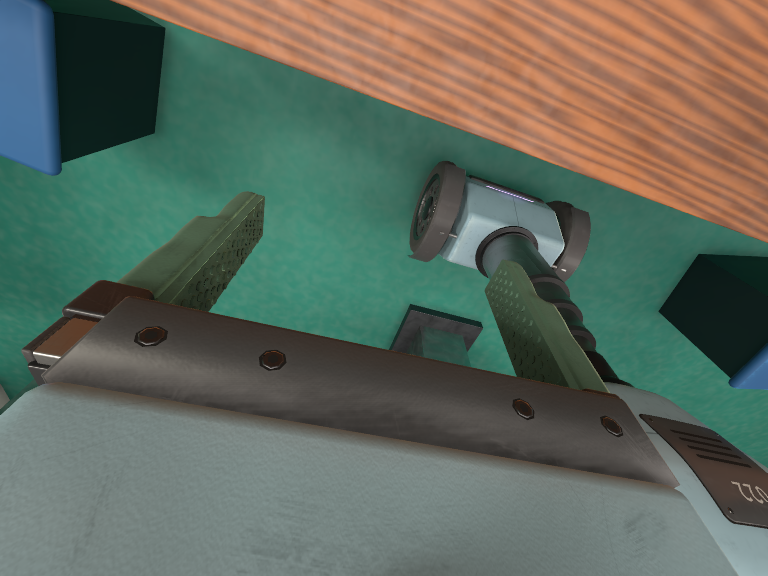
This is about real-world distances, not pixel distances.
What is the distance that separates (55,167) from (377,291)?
1.15m

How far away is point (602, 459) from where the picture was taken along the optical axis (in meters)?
0.06

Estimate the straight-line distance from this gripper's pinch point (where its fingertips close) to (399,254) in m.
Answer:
1.32

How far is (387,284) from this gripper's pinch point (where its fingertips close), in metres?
1.41

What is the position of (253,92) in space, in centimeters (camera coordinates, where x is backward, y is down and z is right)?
(-110.0, -66.8, -44.6)

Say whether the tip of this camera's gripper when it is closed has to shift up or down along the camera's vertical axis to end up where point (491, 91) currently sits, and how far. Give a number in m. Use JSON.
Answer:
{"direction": "up", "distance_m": 0.243}

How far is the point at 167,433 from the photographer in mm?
44

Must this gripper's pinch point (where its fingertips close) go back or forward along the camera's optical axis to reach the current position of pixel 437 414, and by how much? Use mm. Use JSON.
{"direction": "back", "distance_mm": 93}

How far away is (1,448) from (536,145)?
1.821 feet

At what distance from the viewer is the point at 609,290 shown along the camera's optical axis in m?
1.58

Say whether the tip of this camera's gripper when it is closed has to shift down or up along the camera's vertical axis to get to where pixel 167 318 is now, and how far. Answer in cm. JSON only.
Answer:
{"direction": "down", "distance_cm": 2.5}

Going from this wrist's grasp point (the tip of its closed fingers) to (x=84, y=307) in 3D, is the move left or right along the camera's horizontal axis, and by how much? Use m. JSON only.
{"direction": "left", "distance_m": 0.063}

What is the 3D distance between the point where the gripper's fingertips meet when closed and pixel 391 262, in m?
1.34

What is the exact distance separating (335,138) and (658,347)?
2.03 metres

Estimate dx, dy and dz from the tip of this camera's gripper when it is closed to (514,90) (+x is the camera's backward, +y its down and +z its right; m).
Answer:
(-0.278, -0.244, 0.174)

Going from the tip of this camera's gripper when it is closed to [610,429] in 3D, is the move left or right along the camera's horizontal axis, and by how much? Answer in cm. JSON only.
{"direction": "right", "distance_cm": 4.7}

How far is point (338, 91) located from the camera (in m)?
1.10

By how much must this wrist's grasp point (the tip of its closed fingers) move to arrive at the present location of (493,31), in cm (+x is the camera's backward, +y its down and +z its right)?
(-24.2, -29.4, 13.4)

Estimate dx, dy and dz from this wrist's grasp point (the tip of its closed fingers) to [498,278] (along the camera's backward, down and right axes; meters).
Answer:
(-0.001, 0.015, 0.054)

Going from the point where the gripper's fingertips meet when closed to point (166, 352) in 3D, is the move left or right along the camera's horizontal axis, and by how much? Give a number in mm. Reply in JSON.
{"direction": "left", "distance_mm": 37}
